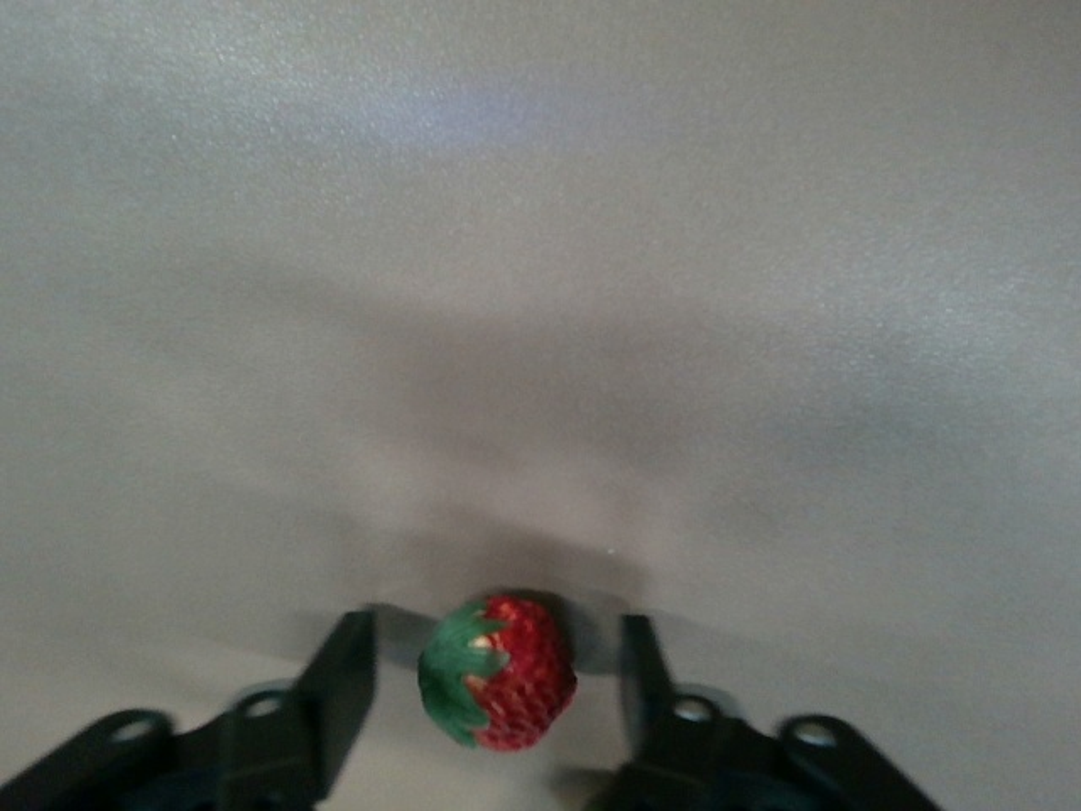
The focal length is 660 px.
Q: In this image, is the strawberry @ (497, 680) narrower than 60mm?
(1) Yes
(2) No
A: 1
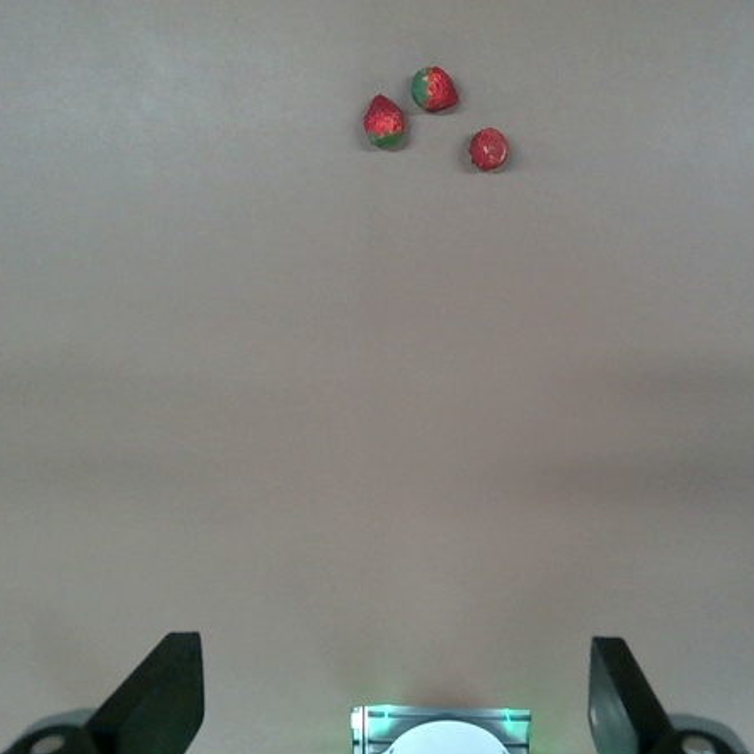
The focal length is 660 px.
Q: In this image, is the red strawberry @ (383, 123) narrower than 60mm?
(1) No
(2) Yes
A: 2
